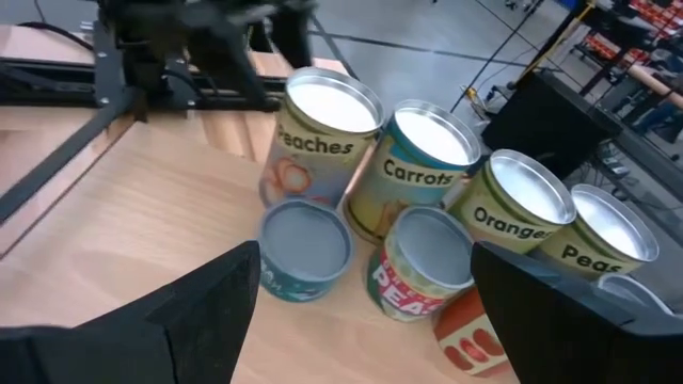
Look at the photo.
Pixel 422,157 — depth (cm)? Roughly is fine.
Estimated at 22 centimeters.
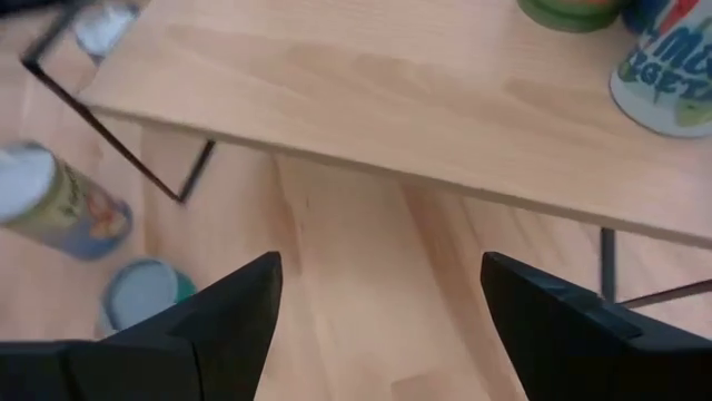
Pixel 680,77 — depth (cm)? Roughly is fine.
Estimated at 17 centimeters.
